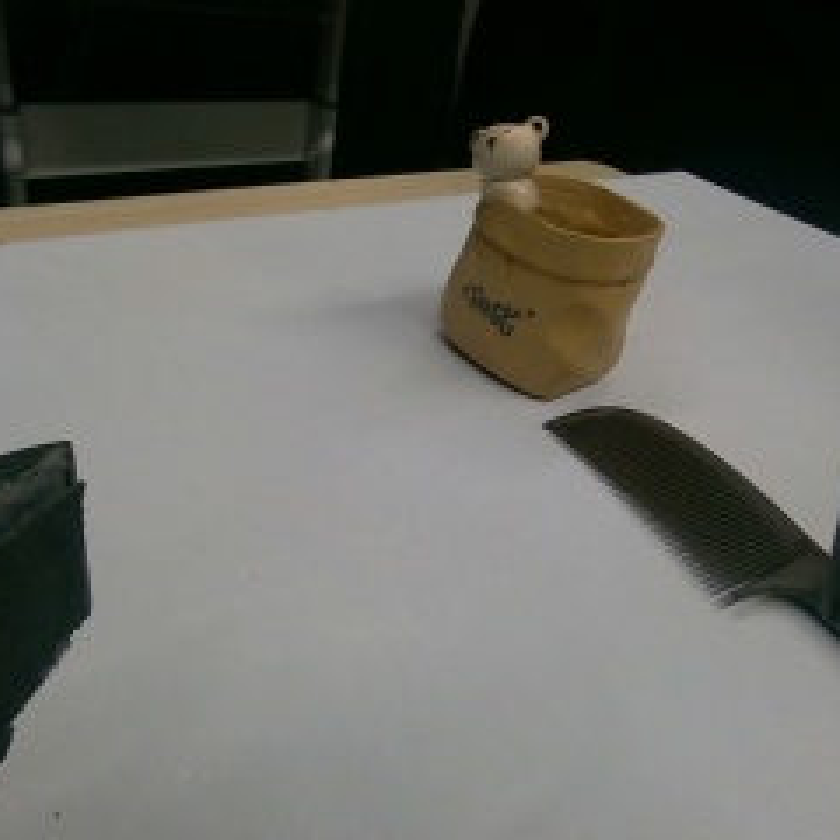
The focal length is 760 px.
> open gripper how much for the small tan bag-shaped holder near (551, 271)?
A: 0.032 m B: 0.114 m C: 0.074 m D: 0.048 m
C: 0.074 m
